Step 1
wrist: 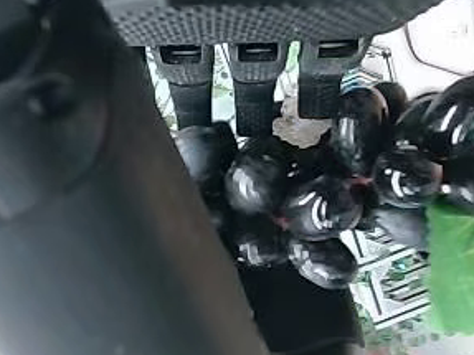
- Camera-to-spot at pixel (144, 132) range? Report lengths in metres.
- Approx. 0.063 m.
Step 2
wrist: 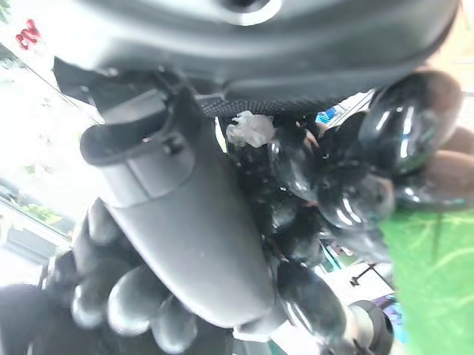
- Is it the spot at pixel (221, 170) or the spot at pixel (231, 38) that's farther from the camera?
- The spot at pixel (221, 170).
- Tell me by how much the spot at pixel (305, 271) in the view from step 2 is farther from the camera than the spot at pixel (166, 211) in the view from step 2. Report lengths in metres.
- Approx. 0.039 m.
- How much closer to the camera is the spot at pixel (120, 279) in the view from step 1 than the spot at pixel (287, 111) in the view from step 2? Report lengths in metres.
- 0.027 m.
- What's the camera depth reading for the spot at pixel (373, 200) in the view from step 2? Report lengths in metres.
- Approx. 0.067 m.
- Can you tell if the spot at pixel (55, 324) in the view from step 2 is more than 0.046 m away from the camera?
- Yes.
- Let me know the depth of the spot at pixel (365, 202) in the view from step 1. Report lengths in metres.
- Approx. 0.175 m.
